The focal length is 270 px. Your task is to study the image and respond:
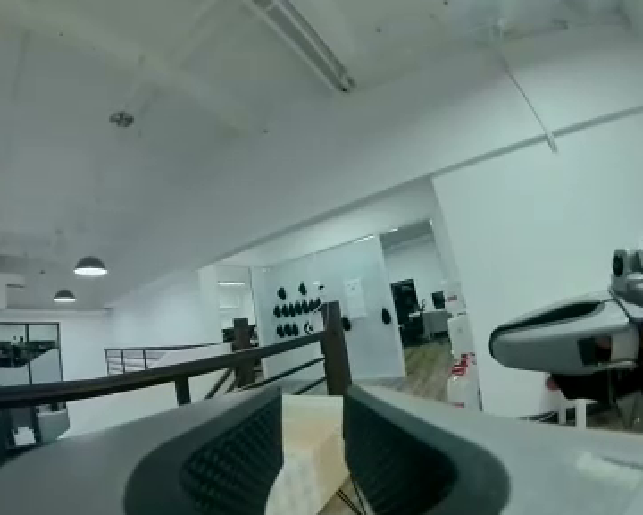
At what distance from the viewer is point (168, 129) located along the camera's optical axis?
112.21 inches

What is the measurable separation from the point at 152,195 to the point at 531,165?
15.993 feet

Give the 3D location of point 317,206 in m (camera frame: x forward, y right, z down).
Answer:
(2.750, -0.044, -0.525)

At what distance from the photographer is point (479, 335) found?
6.391ft

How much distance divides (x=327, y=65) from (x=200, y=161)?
228.4cm

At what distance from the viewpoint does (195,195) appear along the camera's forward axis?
3737mm

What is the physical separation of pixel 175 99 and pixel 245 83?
2.598ft

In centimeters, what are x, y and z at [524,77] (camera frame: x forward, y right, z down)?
(181.2, 179.6, -157.1)

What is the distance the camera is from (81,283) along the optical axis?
15.960ft

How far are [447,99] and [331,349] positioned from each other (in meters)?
2.55

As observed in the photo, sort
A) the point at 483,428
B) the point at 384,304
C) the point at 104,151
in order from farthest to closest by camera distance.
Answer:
1. the point at 384,304
2. the point at 104,151
3. the point at 483,428

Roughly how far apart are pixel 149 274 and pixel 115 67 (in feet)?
10.96

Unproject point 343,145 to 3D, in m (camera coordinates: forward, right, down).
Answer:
(2.648, 0.234, -1.144)

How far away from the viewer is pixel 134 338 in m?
4.92

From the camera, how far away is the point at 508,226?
190.9cm

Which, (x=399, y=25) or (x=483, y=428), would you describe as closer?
(x=483, y=428)

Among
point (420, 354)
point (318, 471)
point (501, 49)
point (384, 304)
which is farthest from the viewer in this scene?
point (420, 354)

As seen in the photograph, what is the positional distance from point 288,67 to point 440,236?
304.3 centimetres

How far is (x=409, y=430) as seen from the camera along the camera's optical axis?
0.234 feet

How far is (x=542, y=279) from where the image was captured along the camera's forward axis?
1.75 meters

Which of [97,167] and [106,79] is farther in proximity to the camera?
[97,167]

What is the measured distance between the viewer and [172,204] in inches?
157.86
